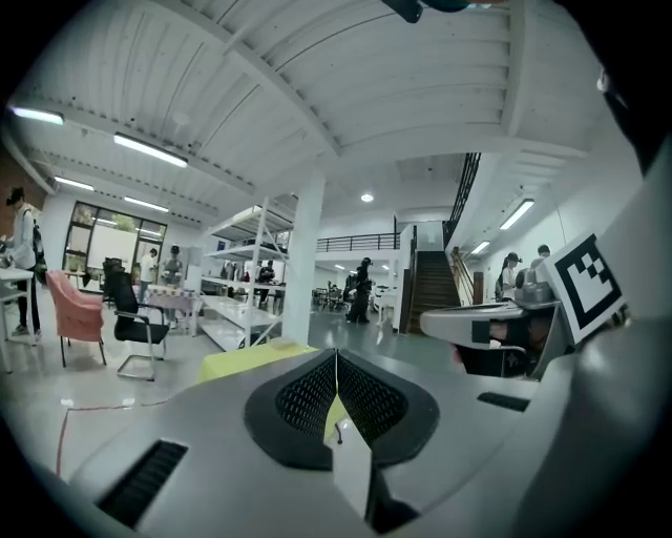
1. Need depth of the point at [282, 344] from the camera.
~93.7 centimetres
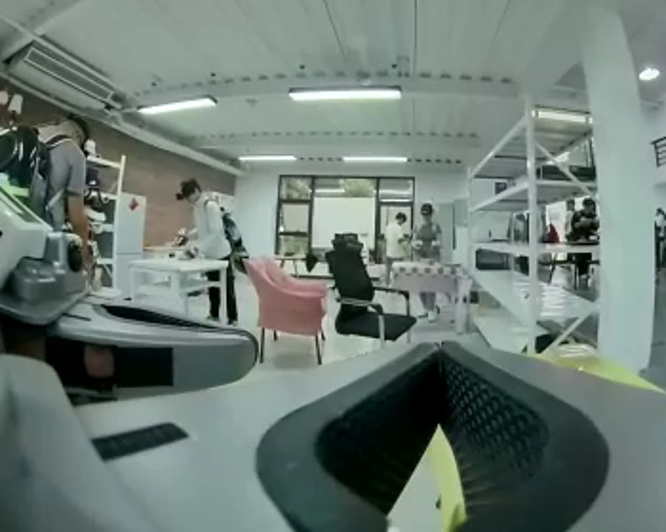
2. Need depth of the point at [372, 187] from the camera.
~509.4 centimetres
